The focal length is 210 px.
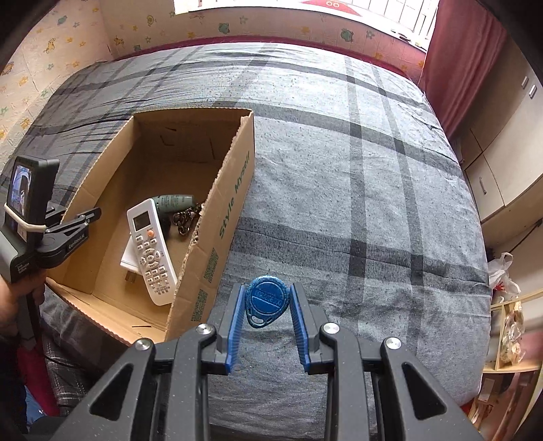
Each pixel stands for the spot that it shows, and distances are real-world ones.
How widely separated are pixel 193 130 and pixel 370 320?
1.249 feet

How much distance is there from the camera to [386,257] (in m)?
0.28

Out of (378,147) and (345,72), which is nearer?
(378,147)

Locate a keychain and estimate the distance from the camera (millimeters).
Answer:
[185,219], 285 millimeters

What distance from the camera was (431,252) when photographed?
0.28m

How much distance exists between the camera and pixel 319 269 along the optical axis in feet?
0.89

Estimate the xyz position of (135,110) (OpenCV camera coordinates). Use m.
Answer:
(-0.382, -0.360, 0.432)

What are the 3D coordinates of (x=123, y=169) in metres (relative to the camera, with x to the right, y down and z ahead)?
(-0.239, -0.109, 0.273)

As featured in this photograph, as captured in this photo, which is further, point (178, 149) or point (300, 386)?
point (178, 149)

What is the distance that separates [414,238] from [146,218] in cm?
40.8

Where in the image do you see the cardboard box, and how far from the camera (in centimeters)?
(224, 217), 22.4 centimeters

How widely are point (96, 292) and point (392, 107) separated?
0.84 meters

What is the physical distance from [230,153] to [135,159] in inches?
8.79

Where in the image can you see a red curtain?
[465, 68]

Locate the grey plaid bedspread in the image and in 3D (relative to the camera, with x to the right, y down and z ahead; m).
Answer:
(356, 190), at (0.151, -0.076, 0.327)

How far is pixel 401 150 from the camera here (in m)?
0.38

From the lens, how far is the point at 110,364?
195 millimetres

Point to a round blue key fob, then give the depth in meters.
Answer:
(266, 301), 0.116 meters

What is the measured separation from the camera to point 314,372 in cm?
6.4

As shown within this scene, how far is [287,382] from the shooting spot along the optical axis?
0.21m

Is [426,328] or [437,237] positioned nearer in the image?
[426,328]

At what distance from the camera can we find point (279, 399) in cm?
19.8
